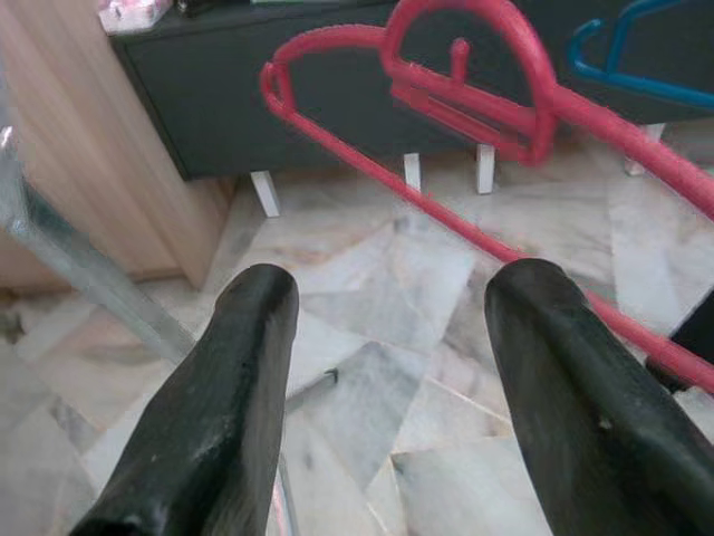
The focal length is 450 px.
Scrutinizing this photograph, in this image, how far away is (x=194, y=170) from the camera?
1024 mm

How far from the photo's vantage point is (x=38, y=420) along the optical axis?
2.996 feet

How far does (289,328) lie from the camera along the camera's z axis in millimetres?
106

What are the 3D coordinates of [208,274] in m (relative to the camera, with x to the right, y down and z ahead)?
(-0.370, 0.005, 1.116)

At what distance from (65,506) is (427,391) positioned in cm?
67.6

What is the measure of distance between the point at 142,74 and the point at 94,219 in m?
0.31

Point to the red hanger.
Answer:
(470, 78)

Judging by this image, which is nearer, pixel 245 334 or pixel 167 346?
pixel 245 334

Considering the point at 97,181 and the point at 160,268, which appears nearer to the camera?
the point at 97,181

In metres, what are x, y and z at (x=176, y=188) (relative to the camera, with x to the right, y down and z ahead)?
(-0.405, -0.189, 1.007)

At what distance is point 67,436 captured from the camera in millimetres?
880

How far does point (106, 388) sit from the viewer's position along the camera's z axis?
94.0 cm

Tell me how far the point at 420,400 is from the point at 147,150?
2.411ft

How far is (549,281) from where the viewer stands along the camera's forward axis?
0.287 feet

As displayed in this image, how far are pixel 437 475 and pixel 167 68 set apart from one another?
88.2 centimetres

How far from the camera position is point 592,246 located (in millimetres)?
1019

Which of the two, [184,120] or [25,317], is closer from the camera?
[184,120]

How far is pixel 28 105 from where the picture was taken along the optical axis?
73.1 centimetres
